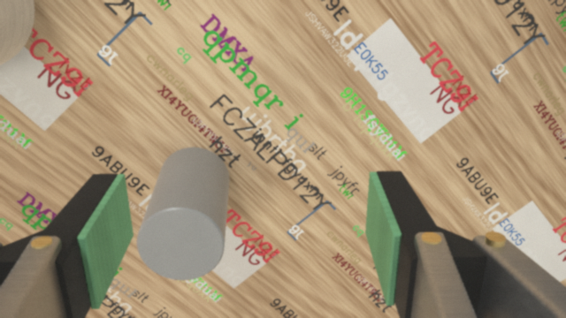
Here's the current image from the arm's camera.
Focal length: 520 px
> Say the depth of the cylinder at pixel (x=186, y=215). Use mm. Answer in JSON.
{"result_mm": 252}
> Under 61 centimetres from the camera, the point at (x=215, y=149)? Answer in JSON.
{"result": true}
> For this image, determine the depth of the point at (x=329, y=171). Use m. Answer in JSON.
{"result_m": 0.332}
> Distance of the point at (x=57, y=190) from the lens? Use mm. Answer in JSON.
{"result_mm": 326}
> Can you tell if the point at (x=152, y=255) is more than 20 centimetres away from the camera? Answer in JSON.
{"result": true}
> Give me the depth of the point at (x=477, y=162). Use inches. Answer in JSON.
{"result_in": 13.2}
